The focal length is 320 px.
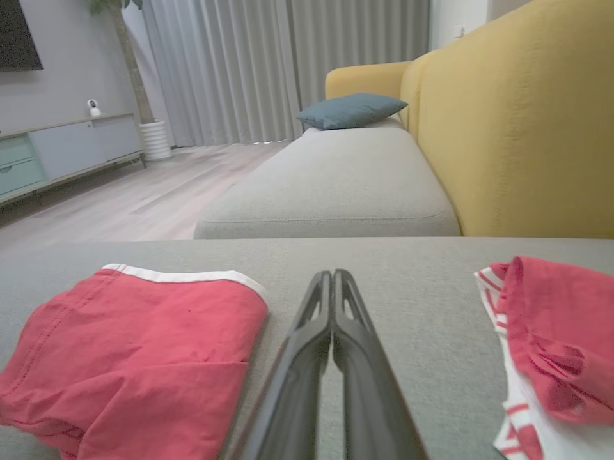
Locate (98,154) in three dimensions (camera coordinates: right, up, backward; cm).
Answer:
(-162.1, 58.7, -259.1)

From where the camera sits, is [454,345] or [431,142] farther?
[431,142]

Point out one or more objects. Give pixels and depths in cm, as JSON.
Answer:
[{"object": "garment", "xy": [143, 345], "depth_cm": 21.2}]

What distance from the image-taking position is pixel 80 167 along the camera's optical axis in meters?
2.44

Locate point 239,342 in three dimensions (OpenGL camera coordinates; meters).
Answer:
(-0.047, -0.080, -0.219)

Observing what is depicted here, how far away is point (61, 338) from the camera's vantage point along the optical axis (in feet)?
0.69

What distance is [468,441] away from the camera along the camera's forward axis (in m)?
0.16

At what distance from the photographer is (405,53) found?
3308 mm

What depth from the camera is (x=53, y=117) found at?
2562 millimetres

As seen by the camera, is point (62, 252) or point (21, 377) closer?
point (21, 377)

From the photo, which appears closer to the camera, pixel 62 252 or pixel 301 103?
pixel 62 252

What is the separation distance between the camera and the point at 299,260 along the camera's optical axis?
14.93 inches

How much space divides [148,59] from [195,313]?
4.26 metres

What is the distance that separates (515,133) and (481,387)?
1.334ft

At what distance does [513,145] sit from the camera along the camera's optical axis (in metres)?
0.46

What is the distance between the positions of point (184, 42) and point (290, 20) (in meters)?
1.21

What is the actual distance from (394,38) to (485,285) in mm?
3703

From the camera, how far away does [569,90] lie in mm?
400
